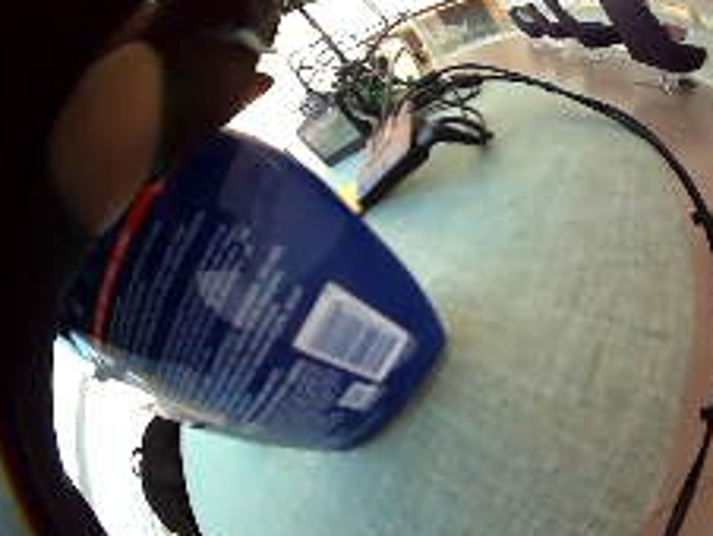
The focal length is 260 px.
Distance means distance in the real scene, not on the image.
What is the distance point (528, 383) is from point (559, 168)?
13.8cm

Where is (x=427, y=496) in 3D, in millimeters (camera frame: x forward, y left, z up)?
(74, -23, -93)

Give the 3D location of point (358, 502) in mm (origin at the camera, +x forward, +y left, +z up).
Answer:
(88, 7, -109)

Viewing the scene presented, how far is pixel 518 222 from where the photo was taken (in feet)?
0.40

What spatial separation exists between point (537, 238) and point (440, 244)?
0.06 m

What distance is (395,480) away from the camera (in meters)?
0.09

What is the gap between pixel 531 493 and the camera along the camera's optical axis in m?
0.05

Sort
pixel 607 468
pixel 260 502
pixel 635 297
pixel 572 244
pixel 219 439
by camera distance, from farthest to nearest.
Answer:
pixel 219 439 > pixel 260 502 > pixel 572 244 > pixel 635 297 > pixel 607 468

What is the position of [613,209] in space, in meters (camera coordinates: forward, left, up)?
(0.084, -0.128, 0.037)

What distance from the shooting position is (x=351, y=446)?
0.11 m

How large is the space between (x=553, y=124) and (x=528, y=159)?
6.1 cm

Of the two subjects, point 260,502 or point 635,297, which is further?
point 260,502

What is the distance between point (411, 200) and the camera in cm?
20.8

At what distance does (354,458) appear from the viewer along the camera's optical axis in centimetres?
10.6

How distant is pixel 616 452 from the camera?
0.04 m

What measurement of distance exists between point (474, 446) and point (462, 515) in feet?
0.10

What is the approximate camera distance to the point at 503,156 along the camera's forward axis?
0.17m

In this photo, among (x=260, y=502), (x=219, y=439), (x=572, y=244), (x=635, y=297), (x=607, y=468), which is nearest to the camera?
(x=607, y=468)

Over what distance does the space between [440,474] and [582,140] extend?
0.754ft

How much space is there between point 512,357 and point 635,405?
0.06 metres

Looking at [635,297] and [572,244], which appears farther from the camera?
[572,244]

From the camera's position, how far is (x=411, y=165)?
17.8 centimetres
